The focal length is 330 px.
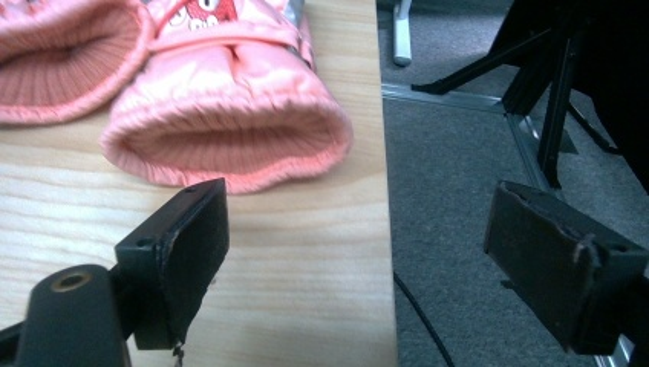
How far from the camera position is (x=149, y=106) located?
0.388ft

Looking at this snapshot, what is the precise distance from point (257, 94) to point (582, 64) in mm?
1299

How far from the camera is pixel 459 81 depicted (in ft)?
3.82

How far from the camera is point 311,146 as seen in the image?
0.15 metres

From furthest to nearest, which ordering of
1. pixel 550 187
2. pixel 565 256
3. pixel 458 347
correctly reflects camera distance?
pixel 550 187, pixel 458 347, pixel 565 256

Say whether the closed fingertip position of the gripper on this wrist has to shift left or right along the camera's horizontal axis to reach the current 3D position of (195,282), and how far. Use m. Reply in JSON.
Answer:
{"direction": "left", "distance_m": 0.039}

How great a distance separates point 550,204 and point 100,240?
0.517 feet

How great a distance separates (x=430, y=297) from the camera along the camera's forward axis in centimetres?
76.2

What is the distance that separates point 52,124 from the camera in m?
0.17

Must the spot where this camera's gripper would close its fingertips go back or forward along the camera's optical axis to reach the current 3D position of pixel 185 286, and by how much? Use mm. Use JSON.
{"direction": "back", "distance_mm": 40}

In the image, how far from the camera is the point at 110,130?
120 mm

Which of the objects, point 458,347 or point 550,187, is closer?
point 458,347

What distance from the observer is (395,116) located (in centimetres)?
113.2

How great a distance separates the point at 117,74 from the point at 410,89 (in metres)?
1.19

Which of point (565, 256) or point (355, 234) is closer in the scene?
point (565, 256)

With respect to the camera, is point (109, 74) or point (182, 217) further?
point (109, 74)

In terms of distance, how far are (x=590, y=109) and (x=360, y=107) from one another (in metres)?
1.34

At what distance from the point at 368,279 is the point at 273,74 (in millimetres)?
89

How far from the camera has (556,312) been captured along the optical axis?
6.9 centimetres

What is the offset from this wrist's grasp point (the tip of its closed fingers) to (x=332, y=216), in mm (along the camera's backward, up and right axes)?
(-41, -9, -5)

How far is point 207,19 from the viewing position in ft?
0.59

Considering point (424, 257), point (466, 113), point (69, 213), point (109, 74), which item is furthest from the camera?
point (466, 113)

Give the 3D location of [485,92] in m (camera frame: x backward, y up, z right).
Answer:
(-1.276, 0.349, 0.624)

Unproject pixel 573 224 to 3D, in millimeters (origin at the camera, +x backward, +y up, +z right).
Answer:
(-69, -9, 52)

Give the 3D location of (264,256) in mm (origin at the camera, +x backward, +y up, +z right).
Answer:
(-138, -30, -25)

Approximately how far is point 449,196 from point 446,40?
35.57 inches

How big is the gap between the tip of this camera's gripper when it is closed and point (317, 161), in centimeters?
4.3
